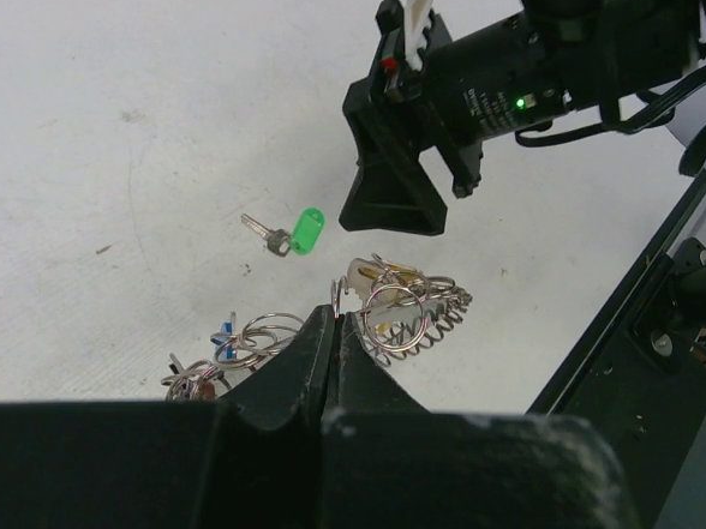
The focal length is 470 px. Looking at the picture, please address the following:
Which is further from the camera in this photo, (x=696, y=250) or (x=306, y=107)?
(x=696, y=250)

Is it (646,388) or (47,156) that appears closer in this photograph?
(47,156)

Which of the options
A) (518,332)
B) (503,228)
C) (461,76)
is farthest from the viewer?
(503,228)

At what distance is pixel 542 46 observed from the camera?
21.0 centimetres

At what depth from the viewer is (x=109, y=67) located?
43.1 cm

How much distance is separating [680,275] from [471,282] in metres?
0.284

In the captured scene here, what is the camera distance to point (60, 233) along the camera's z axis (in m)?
0.365

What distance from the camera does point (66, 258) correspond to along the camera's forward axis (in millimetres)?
360

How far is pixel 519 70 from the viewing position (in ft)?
0.717

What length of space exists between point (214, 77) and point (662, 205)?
1.914ft

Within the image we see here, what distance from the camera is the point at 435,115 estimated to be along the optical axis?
0.241 m

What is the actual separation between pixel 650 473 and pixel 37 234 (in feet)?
1.951

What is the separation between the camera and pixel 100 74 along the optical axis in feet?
1.395

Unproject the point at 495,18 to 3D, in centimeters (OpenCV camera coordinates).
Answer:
(19.6, -34.0, 64.8)

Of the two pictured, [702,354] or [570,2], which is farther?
[702,354]

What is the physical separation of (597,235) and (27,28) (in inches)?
24.72

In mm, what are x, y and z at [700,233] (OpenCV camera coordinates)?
(470, -42, 634)

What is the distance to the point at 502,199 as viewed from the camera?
0.531m

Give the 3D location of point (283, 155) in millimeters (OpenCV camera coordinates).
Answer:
(-67, -106, 458)

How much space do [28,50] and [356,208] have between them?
0.343 meters

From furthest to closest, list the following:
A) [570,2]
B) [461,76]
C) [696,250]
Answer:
[696,250], [461,76], [570,2]

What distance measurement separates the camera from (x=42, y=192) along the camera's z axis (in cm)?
37.2

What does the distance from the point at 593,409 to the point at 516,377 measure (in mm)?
93
